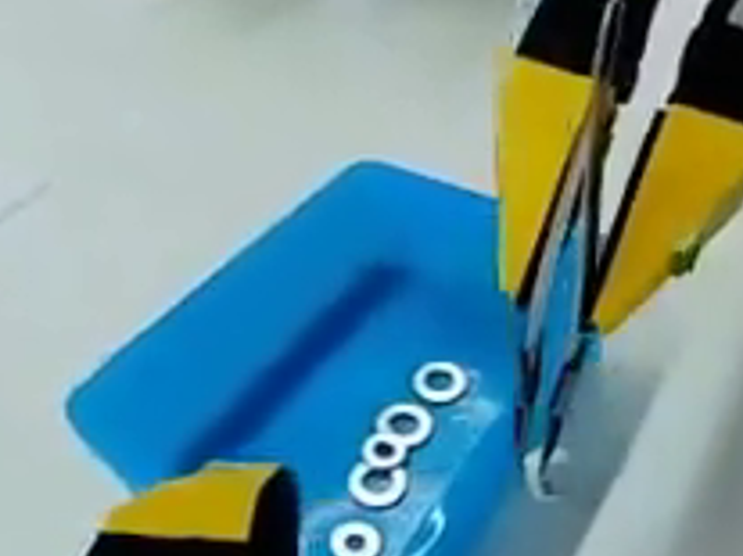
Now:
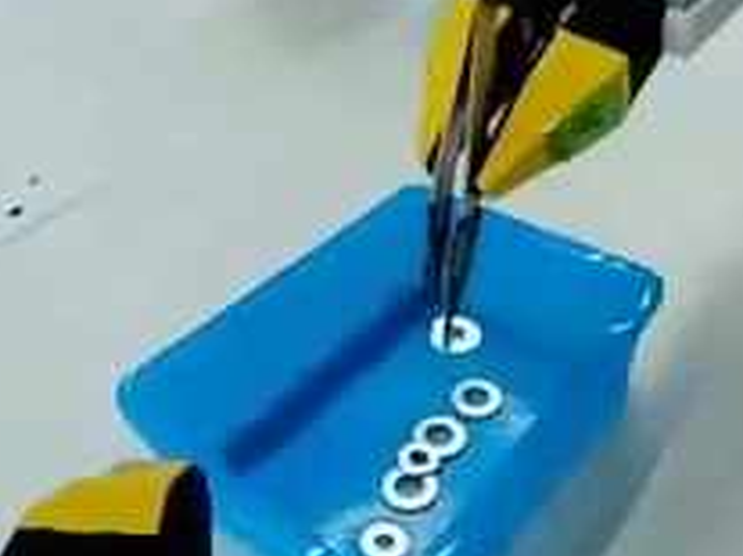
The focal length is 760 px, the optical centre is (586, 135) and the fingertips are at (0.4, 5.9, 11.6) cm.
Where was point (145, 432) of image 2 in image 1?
[93, 438]
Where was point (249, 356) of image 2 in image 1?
[205, 351]
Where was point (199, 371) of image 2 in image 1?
[155, 369]
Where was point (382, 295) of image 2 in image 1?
[337, 278]
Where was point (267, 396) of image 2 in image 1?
[227, 392]
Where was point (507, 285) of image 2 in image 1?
[460, 255]
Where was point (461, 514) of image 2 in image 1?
[434, 510]
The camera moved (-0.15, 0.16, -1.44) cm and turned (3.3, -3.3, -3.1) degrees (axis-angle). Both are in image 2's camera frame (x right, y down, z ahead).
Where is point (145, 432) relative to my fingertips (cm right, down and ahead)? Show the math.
Match in image 1: (93, 438)
Lens distortion: too large to triangulate
Estimated depth ≈ 18.6 cm
Right of the camera ≈ -13.2 cm
Down from the camera ≈ 8.8 cm
Offset = (right, down, depth) − fingertips = (-13.2, 8.8, 18.6) − (0.4, 5.9, 11.6) = (-13.6, 2.9, 7.0) cm
Between the fingers? no
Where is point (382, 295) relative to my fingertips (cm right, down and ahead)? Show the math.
Match in image 1: (337, 278)
Lens distortion: too large to triangulate
Estimated depth ≈ 31.2 cm
Right of the camera ≈ -8.8 cm
Down from the camera ≈ 6.9 cm
Offset = (right, down, depth) − fingertips = (-8.8, 6.9, 31.2) − (0.4, 5.9, 11.6) = (-9.2, 1.0, 19.6) cm
Between the fingers? no
